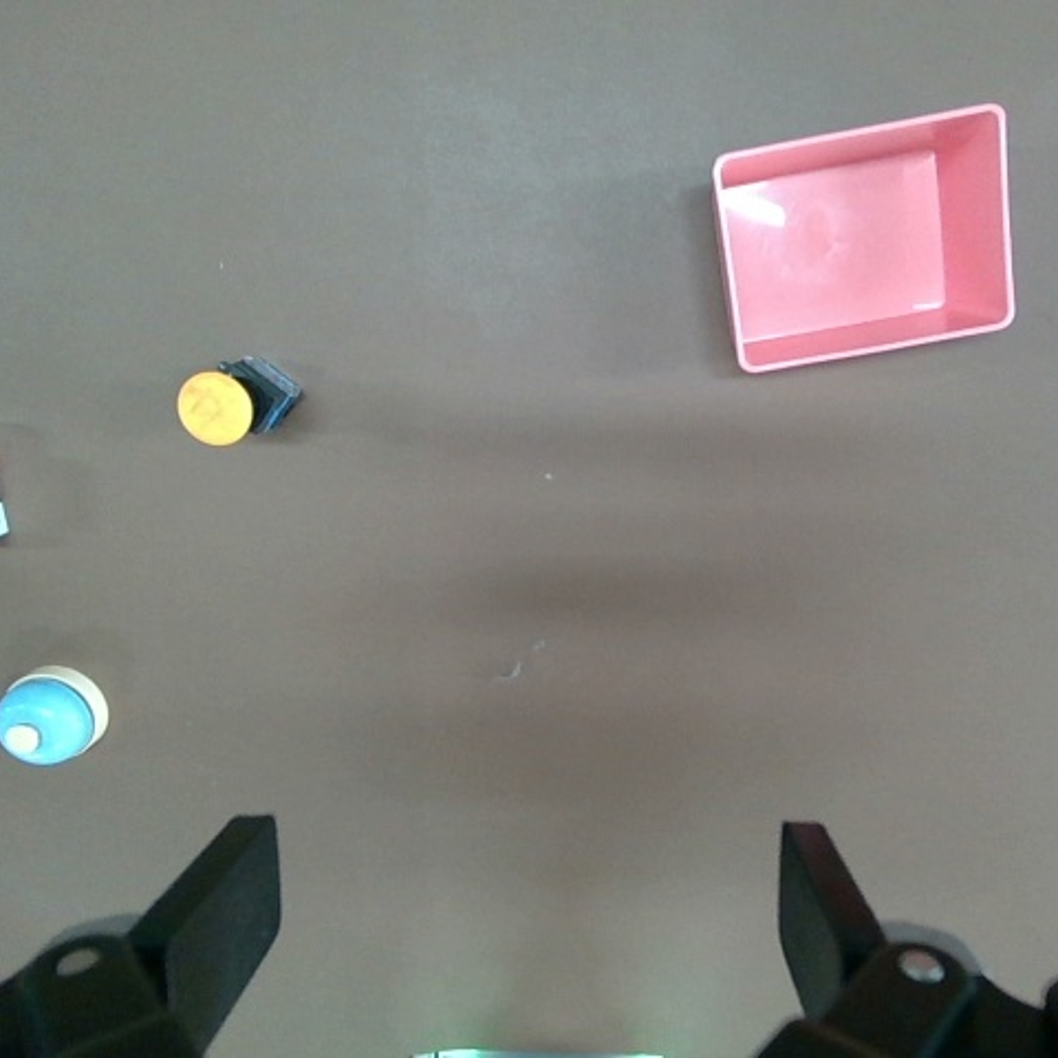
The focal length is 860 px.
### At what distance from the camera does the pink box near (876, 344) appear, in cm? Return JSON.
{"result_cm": 45}

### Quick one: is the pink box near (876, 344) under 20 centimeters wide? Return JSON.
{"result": true}

